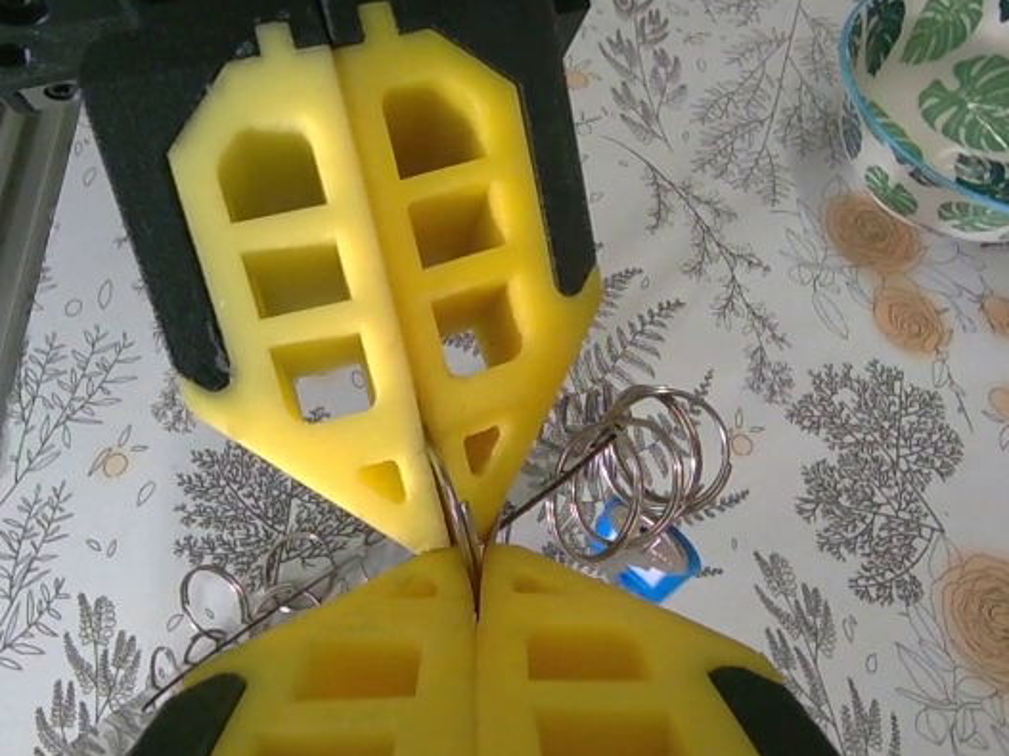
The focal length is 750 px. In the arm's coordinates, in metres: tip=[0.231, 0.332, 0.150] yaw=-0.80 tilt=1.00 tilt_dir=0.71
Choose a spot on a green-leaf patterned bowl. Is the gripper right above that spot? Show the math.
Green-leaf patterned bowl: pixel (954, 64)
Going straight down, the gripper lands at: (429, 686)
Offset right in the picture ≈ 0.221 m
Offset up in the picture ≈ 0.230 m
Picture right, in the arm's axes = (cos(yaw), sin(yaw)) = (cos(-0.80), sin(-0.80)) = (0.697, -0.717)
Picture up, in the arm's axes = (-sin(yaw), cos(yaw)) = (0.717, 0.697)
Move = offset right × picture right + offset up × picture up = 0.221 × (0.697, -0.717) + 0.230 × (0.717, 0.697) = (0.319, 0.002) m
Target = tip + move = (0.231, 0.332) + (0.319, 0.002) = (0.550, 0.334) m
Distance to move = √(0.319² + 0.002²) = 0.319 m
Lined up (within 0.02 m)? 0.319 ≥ 0.02, so no
